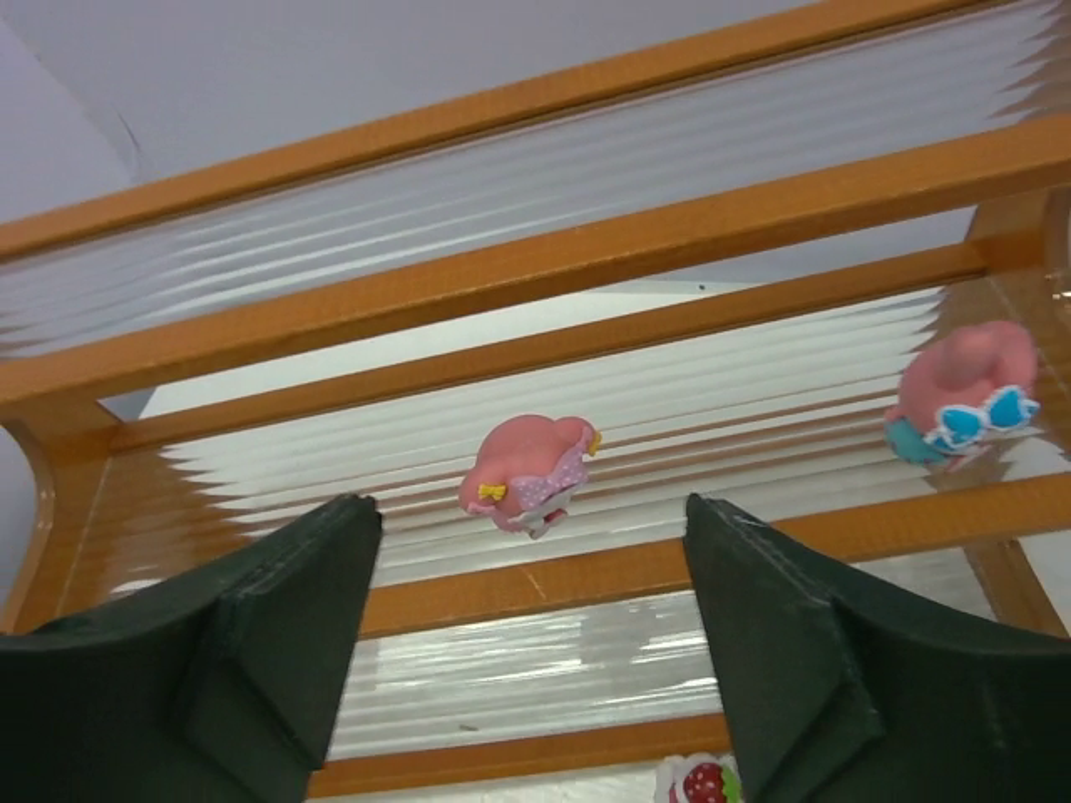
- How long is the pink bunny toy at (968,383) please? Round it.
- ~3 inches.
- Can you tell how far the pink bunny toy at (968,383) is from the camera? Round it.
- ~9 inches.
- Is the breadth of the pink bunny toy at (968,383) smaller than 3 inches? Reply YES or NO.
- YES.
